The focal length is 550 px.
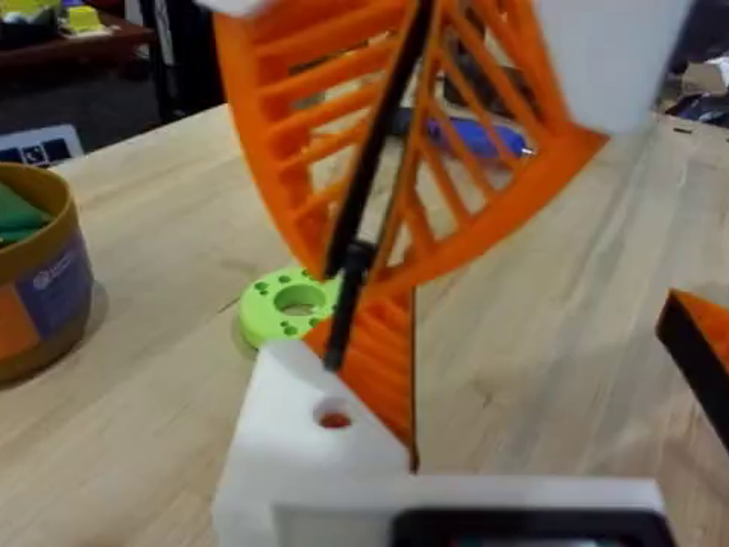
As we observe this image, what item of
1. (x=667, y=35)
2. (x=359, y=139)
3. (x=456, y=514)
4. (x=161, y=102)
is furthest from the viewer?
(x=161, y=102)

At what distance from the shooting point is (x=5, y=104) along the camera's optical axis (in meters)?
3.153

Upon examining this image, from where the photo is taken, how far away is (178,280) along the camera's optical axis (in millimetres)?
469

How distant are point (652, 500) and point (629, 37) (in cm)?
8.8

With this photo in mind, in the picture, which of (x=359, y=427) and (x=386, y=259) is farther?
(x=386, y=259)

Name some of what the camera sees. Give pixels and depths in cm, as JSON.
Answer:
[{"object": "holder", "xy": [261, 312], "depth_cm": 40.6}]

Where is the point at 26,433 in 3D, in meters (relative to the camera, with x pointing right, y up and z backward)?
(-0.200, -0.095, -0.343)

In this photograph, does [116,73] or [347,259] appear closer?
[347,259]

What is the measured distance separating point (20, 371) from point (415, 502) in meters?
0.359

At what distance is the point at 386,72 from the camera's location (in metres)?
0.125

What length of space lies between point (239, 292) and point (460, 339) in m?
0.183

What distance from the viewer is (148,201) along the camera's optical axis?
573mm

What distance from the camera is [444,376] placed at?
0.388 metres

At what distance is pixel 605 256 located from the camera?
520mm

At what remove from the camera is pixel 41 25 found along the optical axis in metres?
1.334

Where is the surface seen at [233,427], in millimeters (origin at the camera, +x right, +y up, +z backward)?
(-81, -96, -349)

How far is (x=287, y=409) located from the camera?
121mm

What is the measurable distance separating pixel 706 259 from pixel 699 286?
0.185ft
